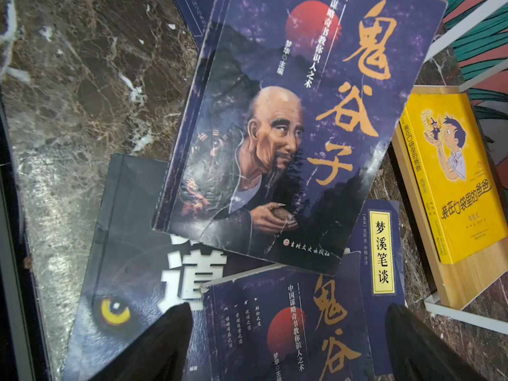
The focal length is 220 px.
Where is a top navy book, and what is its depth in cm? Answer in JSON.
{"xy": [310, 61], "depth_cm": 15.3}
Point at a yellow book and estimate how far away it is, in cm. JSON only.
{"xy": [437, 127], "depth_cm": 30.9}
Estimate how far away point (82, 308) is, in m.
0.150
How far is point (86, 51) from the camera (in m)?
0.194
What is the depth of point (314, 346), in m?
0.201
